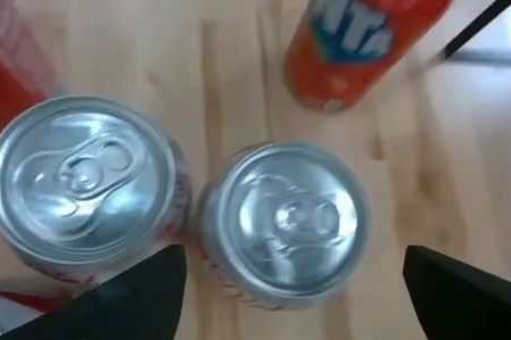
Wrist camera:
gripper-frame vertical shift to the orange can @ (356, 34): Up 6.9 centimeters
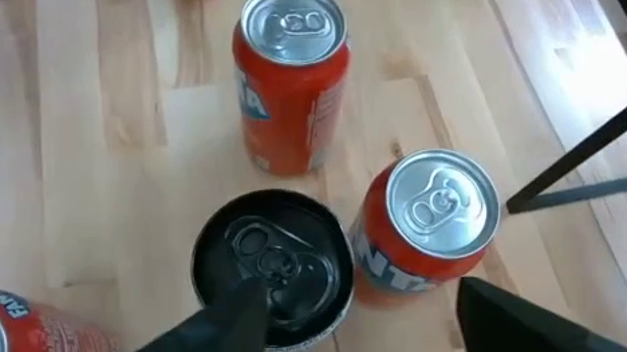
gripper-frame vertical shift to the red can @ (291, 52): Up 6.0 centimeters
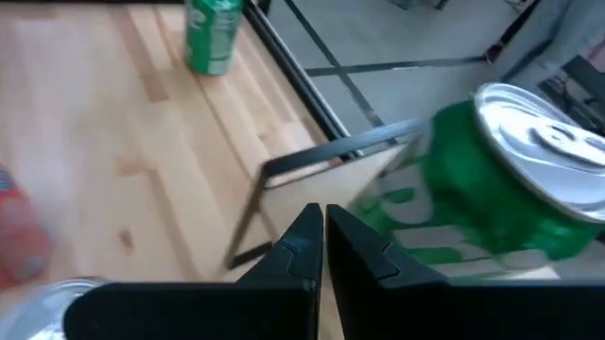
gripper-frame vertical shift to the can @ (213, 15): Up 9.7 centimeters
